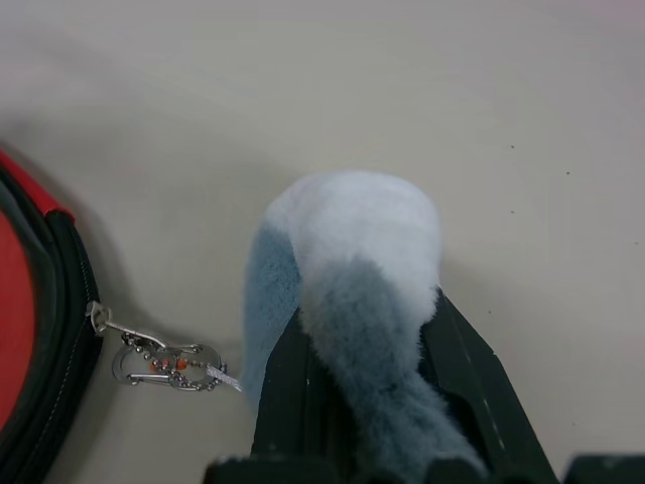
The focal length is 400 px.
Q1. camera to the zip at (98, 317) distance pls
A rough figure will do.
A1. approx. 13 centimeters

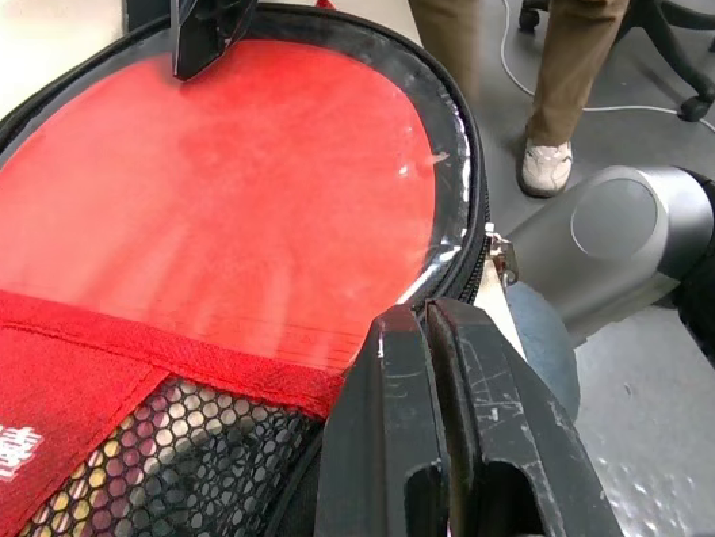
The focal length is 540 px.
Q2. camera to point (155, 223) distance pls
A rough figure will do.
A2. approx. 15 centimeters

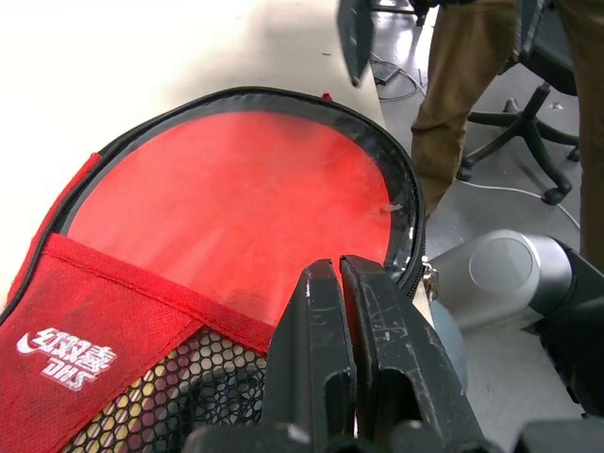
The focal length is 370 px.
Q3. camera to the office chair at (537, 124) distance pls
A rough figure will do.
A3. approx. 127 centimeters

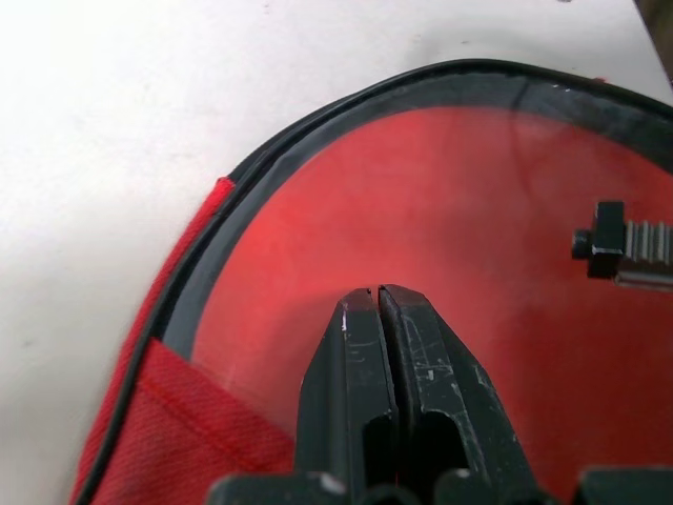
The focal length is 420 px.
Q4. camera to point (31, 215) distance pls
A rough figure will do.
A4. approx. 12 centimeters

